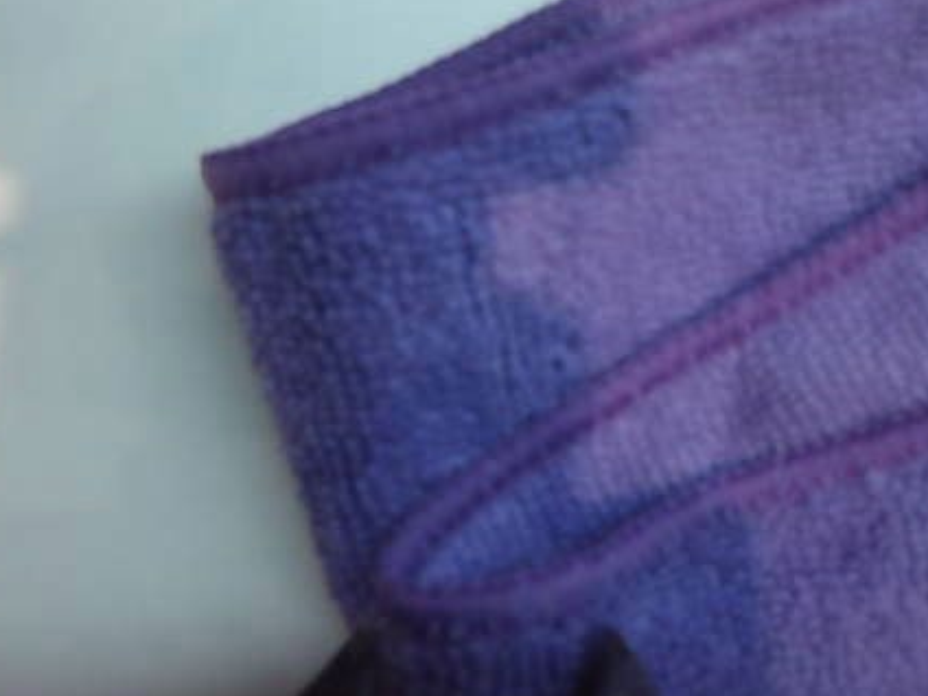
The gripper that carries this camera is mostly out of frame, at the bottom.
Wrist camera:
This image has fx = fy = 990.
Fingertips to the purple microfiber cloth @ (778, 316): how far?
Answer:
5.3 cm.
